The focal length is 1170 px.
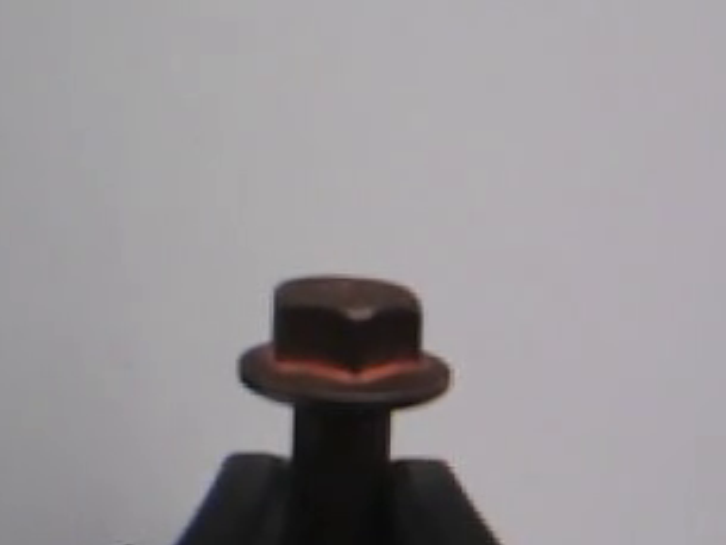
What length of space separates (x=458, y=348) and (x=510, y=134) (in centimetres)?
15.2

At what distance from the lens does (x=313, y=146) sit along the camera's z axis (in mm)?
881

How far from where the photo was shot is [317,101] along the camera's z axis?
34.53 inches

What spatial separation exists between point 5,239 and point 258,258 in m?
0.277

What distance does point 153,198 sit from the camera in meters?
0.961

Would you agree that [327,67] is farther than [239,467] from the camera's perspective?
Yes

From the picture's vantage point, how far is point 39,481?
1.016 m

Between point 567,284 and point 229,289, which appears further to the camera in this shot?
point 229,289

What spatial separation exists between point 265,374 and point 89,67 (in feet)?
3.069

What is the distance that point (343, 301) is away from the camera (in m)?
0.110

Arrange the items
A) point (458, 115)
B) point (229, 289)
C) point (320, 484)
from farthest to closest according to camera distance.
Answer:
point (229, 289), point (458, 115), point (320, 484)

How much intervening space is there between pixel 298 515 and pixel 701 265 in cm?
65.7

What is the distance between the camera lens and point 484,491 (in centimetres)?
81.3

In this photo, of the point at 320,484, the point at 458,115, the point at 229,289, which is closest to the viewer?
the point at 320,484

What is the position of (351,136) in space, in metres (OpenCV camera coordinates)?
(-0.009, -0.100, 0.863)

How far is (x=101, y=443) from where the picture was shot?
3.231ft

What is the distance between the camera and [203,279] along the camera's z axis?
0.935m

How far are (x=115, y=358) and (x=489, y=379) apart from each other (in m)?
0.341

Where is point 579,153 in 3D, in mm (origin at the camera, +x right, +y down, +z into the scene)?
(141, -78, 771)

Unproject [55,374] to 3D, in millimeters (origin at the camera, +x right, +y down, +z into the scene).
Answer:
(-266, 89, 1012)

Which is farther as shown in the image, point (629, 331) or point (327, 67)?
point (327, 67)

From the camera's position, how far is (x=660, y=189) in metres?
0.744

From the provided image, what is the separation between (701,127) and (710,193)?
0.136 ft
